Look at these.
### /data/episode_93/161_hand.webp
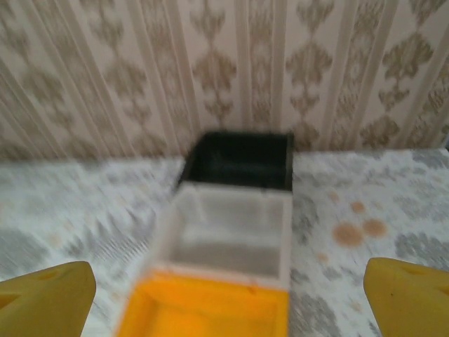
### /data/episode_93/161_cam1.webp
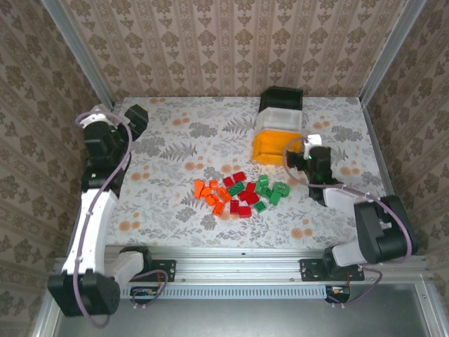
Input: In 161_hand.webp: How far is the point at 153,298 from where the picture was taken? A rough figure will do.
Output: About 32 cm.
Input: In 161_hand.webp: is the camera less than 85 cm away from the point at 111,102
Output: Yes.
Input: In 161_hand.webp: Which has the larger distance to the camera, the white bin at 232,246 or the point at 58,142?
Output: The point at 58,142 is deeper.
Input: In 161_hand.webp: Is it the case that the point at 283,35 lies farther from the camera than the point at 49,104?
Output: No.
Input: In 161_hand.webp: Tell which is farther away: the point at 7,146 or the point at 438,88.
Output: The point at 7,146 is the farther one.
